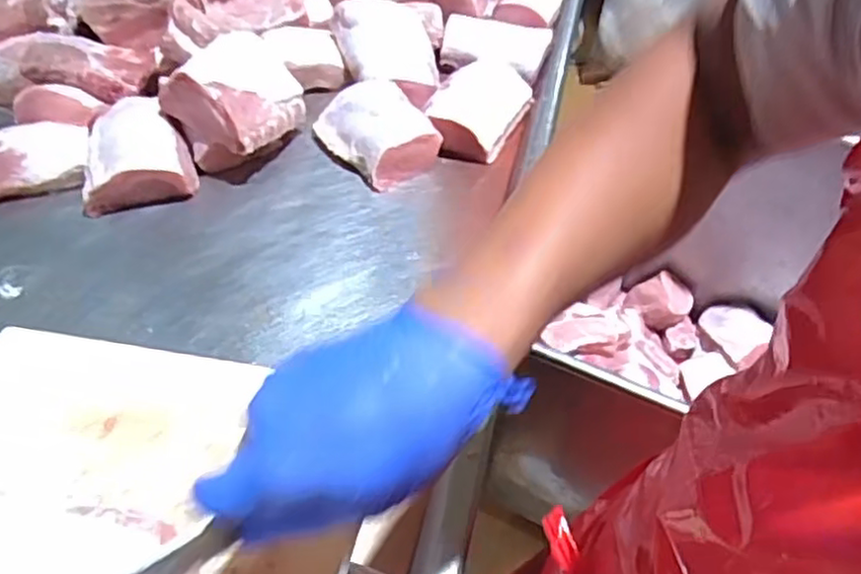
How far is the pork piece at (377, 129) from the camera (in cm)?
93.2
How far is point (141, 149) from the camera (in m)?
0.884
